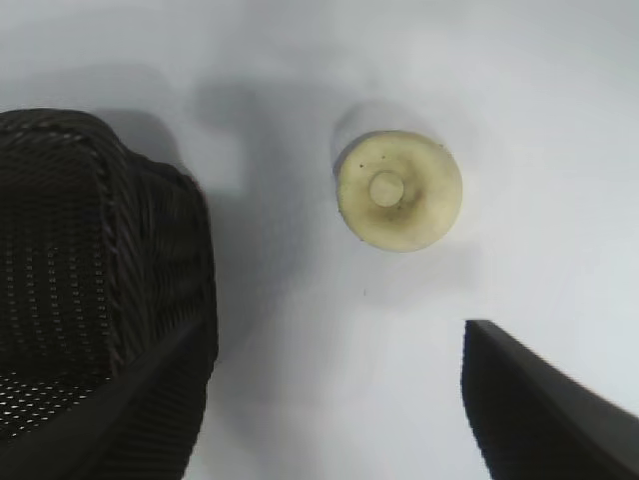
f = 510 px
**Question:** How wide must the gripper open to fit around the pastry? Measure in cm. A rough figure will do.
**Answer:** roughly 6 cm

**Question:** Estimate the camera's range to the pastry. Measure in cm. A rough figure will do.
**Answer:** roughly 25 cm

